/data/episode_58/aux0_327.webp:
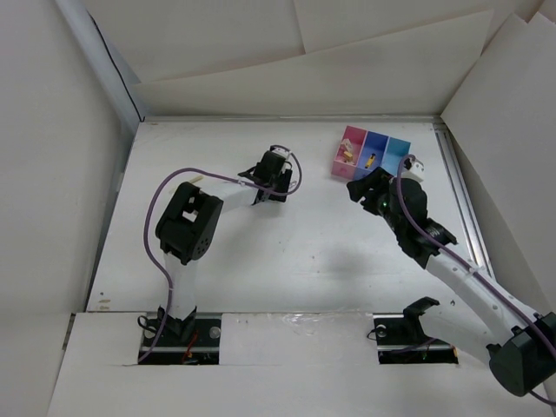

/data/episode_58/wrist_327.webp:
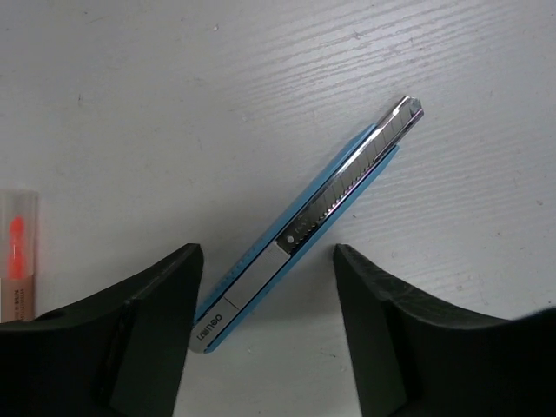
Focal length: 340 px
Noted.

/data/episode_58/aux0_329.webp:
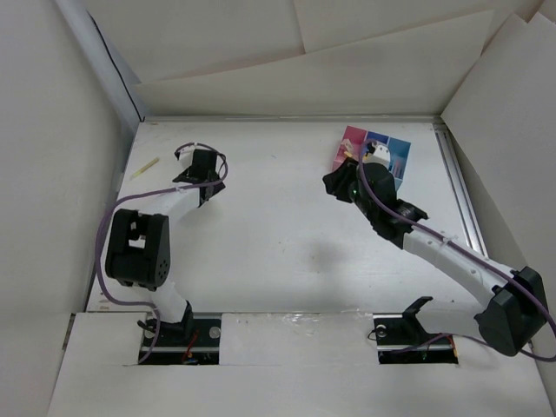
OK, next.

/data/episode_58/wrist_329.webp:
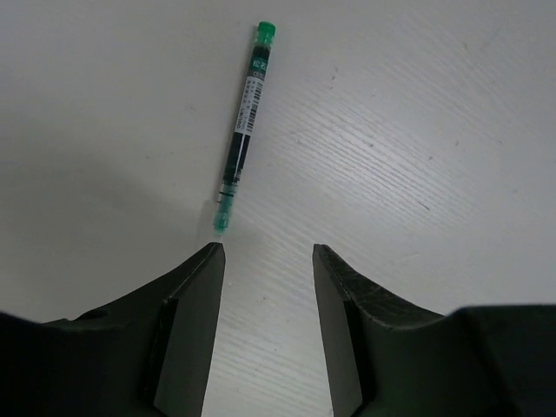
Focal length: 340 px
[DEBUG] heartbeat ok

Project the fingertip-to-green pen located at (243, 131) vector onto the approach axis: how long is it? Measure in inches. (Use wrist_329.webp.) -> The green pen located at (243, 131): 2.6 inches.
